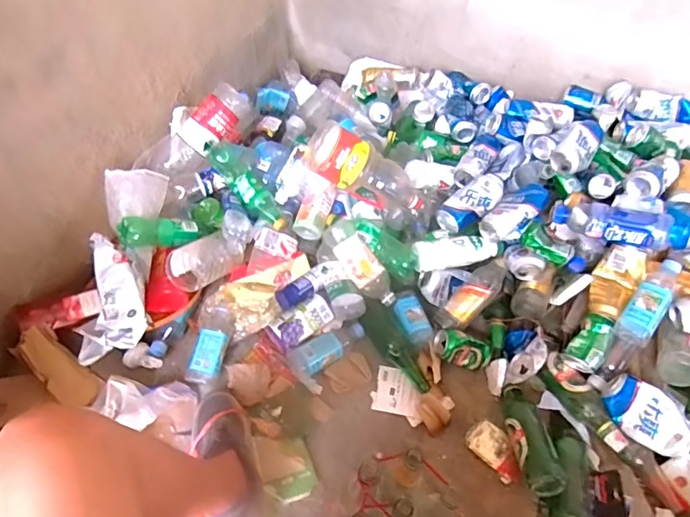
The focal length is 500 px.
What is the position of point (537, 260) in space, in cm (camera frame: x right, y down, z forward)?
(39.1, 0.4, 102.5)

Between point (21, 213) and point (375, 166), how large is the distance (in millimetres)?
692

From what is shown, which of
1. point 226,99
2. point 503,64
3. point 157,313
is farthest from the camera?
point 503,64

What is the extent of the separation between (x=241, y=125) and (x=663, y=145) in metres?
1.066

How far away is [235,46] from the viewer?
1.361 meters

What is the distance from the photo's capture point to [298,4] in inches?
60.22

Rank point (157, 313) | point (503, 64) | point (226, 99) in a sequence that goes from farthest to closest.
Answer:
point (503, 64) → point (226, 99) → point (157, 313)

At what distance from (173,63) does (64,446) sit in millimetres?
984

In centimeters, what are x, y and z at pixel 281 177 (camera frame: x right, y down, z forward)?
(-14.4, -18.6, 115.1)

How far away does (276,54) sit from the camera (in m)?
1.566

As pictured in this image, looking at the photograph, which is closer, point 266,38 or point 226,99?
point 226,99

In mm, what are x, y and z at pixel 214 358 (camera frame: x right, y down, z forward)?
(-260, 199, 1005)

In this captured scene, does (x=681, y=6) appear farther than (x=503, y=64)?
No

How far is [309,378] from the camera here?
1033mm

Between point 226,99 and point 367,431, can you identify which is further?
point 226,99

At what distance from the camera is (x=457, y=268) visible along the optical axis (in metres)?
1.063

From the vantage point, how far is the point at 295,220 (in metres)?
1.143

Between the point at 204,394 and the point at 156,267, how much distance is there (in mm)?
282

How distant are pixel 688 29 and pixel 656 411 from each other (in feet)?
2.819

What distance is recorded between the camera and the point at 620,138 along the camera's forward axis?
1.230m

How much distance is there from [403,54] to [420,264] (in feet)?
2.507

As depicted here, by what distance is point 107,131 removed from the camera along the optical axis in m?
1.069

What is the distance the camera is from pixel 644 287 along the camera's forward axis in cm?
95.4
